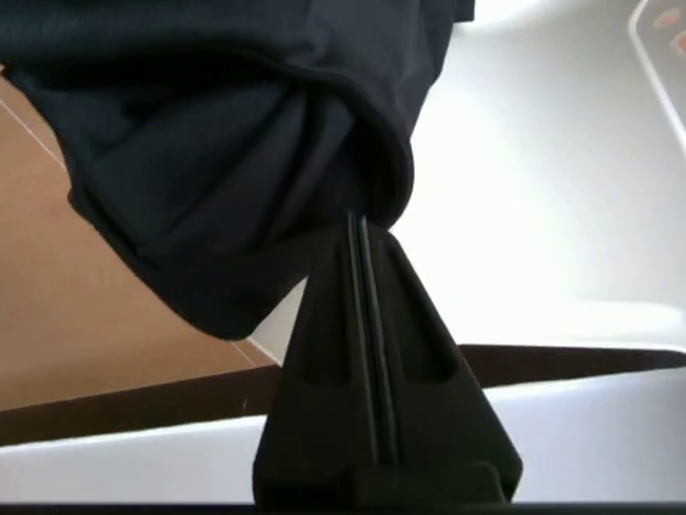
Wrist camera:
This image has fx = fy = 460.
range offset the spot at (3,368) behind the spot at (40,186) - 339 mm
the spot at (29,325) depth (from camera) - 786 mm
which nearer the spot at (563,389) vs the spot at (169,461) - the spot at (563,389)
3D dist the spot at (56,345) to the spot at (169,461) - 310 mm
the spot at (126,429) depth (from camera) - 835 mm
depth of the spot at (56,345) - 823 mm
